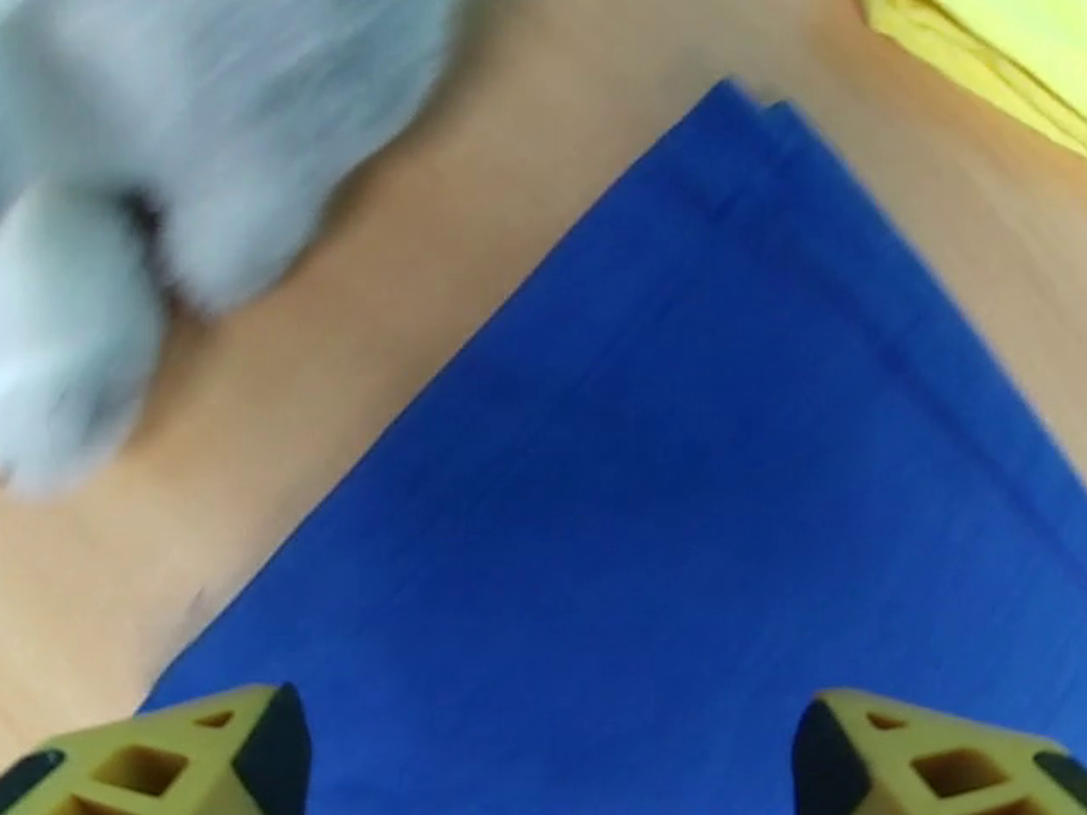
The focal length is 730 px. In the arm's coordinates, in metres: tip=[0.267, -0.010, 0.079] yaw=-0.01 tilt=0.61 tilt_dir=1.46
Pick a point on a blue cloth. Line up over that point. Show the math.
Blue cloth: at (726, 477)
Going straight down, the gripper lands at: (547, 630)
Offset right in the picture ≈ 0.043 m
Offset up in the picture ≈ 0.035 m
Picture right, in the arm's axes = (cos(yaw), sin(yaw)) = (cos(-0.01), sin(-0.01)) = (1.000, -0.010)
Picture up, in the arm's axes = (-sin(yaw), cos(yaw)) = (0.010, 1.000)
Move = offset right · picture right + offset up · picture up = 0.043 · (1.000, -0.010) + 0.035 · (0.010, 1.000) = (0.043, 0.035) m
Target = tip + move = (0.267, -0.010) + (0.043, 0.035) = (0.310, 0.025) m
Length of the move = √(0.043² + 0.035²) = 0.055 m
Lined up to begin with (within 0.02 m)? 0.055 ≥ 0.02, so no
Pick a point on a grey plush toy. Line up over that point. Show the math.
Grey plush toy: at (202, 33)
Going straight down, the gripper lands at: (547, 630)
Offset right in the picture ≈ -0.058 m
Offset up in the picture ≈ 0.100 m
Picture right, in the arm's axes = (cos(yaw), sin(yaw)) = (cos(-0.01), sin(-0.01)) = (1.000, -0.010)
Picture up, in the arm's axes = (-sin(yaw), cos(yaw)) = (0.010, 1.000)
Move = offset right · picture right + offset up · picture up = -0.058 · (1.000, -0.010) + 0.100 · (0.010, 1.000) = (-0.057, 0.101) m
Target = tip + move = (0.267, -0.010) + (-0.057, 0.101) = (0.210, 0.091) m
Length of the move = √((-0.057)² + 0.101²) = 0.116 m
Lined up to begin with (within 0.02 m)? 0.116 ≥ 0.02, so no
